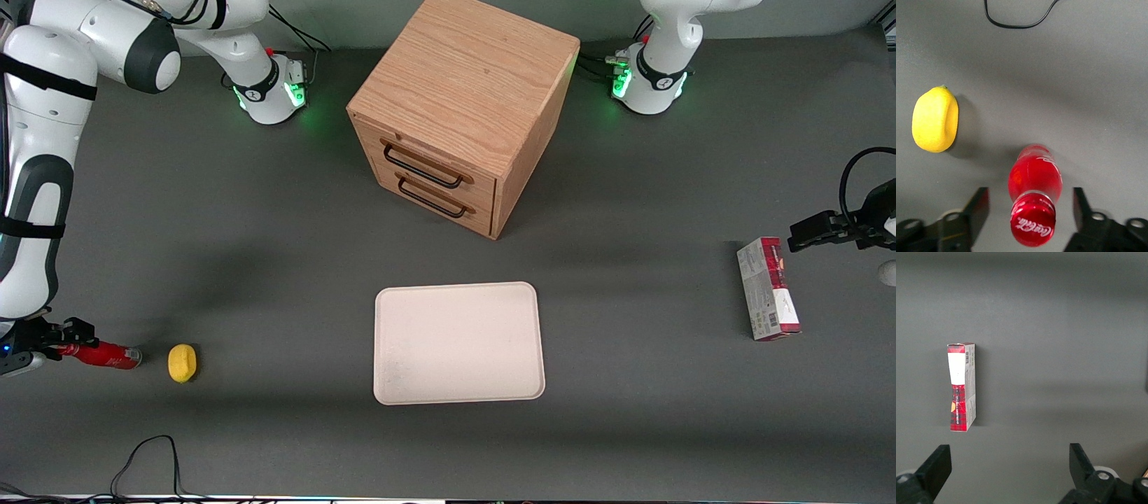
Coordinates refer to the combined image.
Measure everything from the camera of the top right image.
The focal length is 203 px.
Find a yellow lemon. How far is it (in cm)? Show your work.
Pixel: (934, 119)
Edges: (935, 87), (935, 152)
Span in pixels = 152 - 87 = 65 px
Physical span ≈ 8.0 cm
Depth = focal length * physical span / span in pixels = 203 * 8.0 / 65 = 25.0 cm
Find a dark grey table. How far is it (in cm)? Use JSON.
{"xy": [1121, 105], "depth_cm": 29.4}
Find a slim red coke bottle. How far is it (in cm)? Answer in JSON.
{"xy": [1033, 197], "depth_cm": 11.6}
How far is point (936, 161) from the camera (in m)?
0.284
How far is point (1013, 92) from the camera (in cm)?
28.7
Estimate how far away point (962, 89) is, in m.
0.283
